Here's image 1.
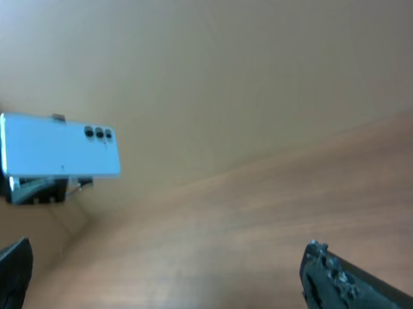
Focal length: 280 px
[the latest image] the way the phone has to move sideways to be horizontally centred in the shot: right.
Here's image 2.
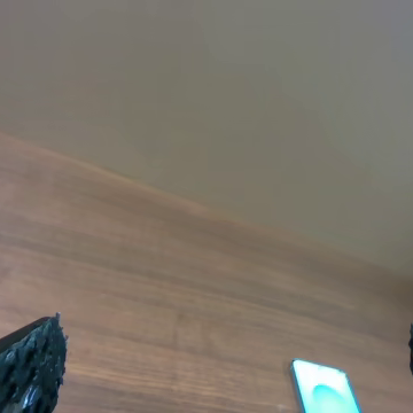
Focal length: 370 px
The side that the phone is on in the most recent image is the right.
